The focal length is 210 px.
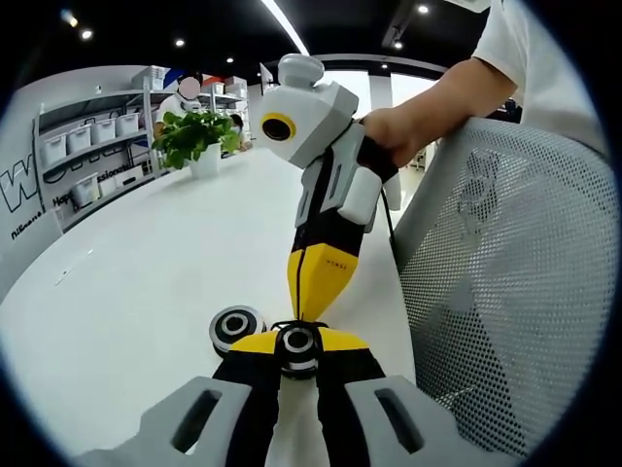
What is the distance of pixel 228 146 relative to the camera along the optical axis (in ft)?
2.259

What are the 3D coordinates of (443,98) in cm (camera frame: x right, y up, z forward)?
(14.7, 15.0, 14.7)

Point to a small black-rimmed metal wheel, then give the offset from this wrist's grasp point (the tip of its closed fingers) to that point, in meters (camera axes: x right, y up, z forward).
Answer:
(298, 346), offset (-0.009, -0.009, -0.001)

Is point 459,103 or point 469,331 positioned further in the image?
point 459,103

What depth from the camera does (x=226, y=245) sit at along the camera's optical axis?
10.40 inches

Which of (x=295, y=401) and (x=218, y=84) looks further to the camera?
(x=218, y=84)

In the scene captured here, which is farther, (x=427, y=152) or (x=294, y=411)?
(x=427, y=152)

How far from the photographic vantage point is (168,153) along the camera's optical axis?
2.026 feet

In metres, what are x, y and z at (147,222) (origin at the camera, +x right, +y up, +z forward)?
(-0.370, 0.036, 0.371)

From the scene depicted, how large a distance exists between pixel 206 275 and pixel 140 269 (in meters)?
0.121

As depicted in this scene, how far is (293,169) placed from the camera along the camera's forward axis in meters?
0.675

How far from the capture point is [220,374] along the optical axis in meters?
0.064

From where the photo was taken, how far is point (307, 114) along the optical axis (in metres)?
0.125

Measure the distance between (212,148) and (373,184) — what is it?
2.507 ft

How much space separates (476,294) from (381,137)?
0.155 metres

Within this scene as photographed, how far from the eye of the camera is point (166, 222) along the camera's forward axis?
1.175ft

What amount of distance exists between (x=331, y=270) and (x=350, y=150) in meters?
0.077

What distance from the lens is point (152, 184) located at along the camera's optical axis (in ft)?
2.806
